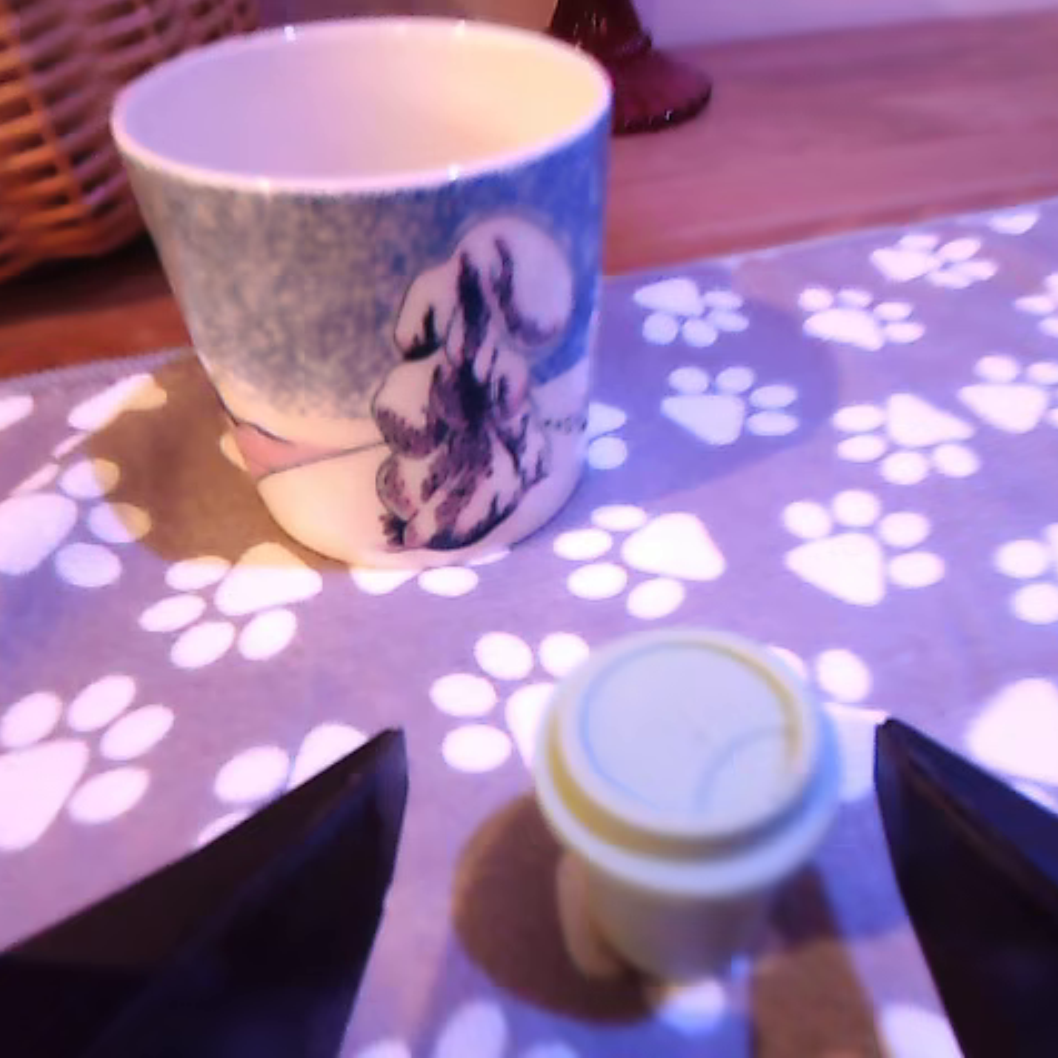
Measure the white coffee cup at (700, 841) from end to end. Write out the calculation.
Physical size ≈ 4.7 cm
Endpoints: (657, 632), (726, 965)
Size in pixels = √((726 − 657)² + (965 − 632)²) = 340 px
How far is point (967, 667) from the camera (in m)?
0.175
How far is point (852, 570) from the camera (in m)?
0.195
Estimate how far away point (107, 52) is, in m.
0.249
